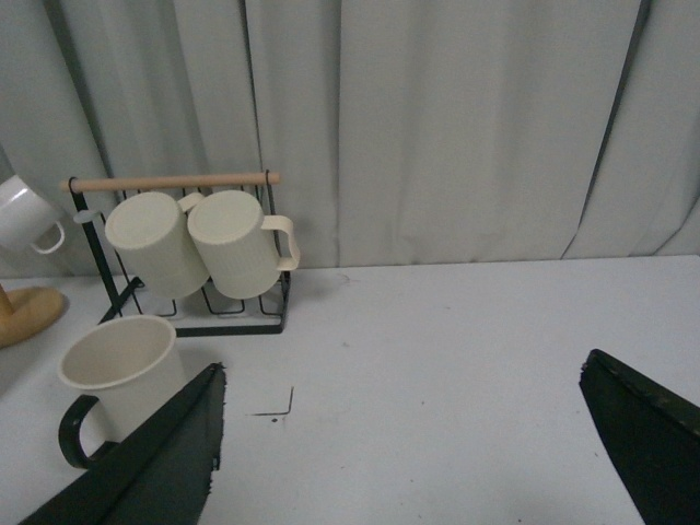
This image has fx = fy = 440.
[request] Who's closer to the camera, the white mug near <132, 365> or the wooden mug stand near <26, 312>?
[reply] white mug
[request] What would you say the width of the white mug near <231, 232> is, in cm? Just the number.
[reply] 9.6
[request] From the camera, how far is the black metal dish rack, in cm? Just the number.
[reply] 54.0
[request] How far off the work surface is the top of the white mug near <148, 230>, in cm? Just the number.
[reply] 17.1
